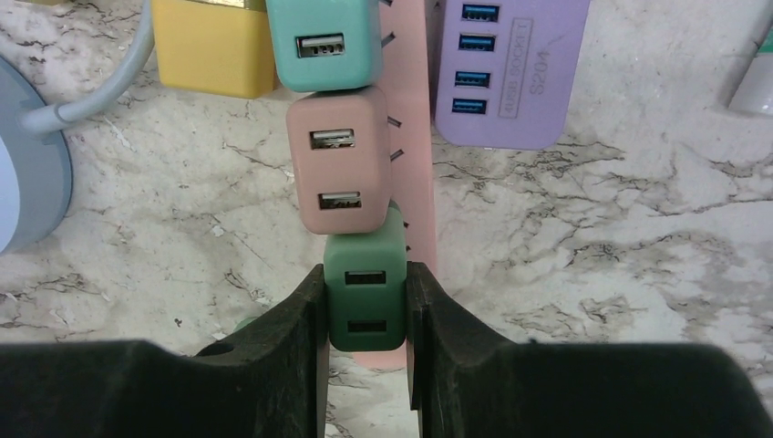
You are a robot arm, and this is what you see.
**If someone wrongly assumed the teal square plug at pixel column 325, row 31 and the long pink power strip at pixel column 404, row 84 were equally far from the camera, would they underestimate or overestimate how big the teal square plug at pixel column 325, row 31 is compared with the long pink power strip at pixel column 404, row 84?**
overestimate

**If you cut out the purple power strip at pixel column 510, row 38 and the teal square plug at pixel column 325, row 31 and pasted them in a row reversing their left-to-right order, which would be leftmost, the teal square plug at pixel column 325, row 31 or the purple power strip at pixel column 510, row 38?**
the purple power strip

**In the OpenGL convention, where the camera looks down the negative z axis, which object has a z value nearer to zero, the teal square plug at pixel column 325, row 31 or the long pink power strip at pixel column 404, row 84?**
the teal square plug

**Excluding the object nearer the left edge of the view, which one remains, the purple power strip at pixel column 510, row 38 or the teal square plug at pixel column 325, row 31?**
the purple power strip

